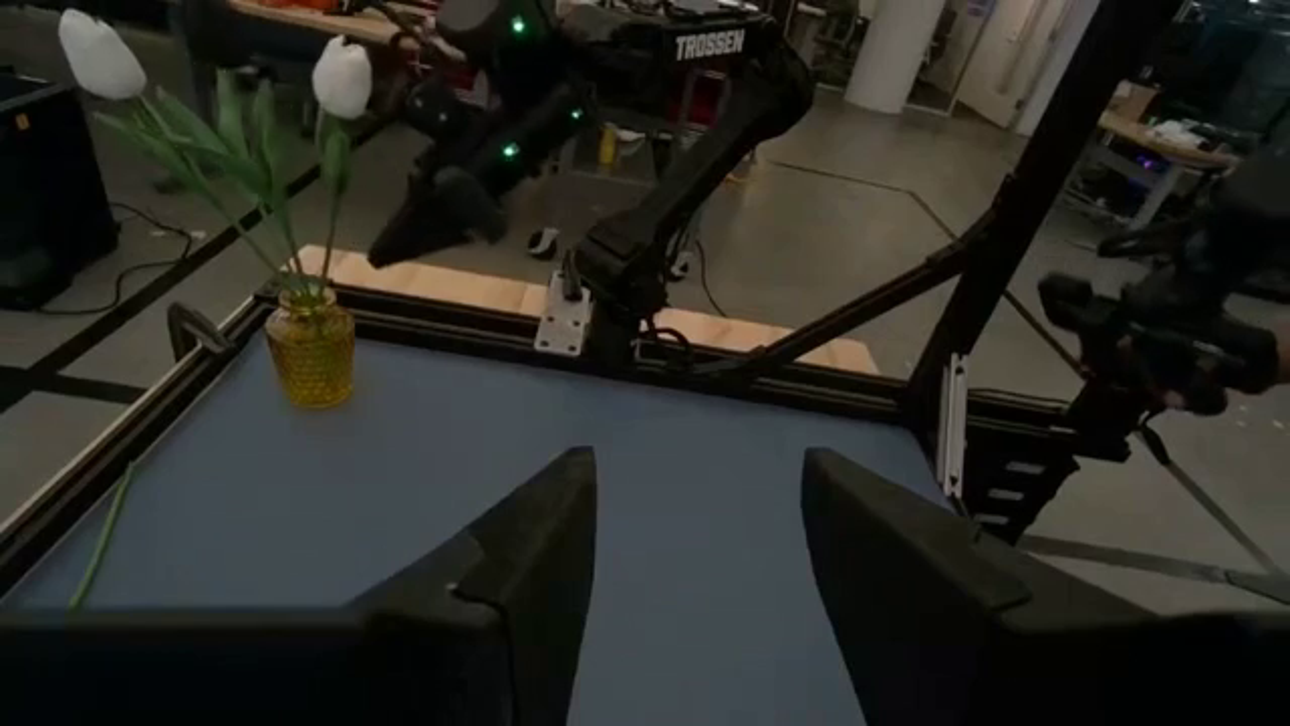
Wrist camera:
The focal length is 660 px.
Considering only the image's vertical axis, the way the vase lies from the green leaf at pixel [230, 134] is down.
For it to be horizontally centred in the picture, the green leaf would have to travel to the right.
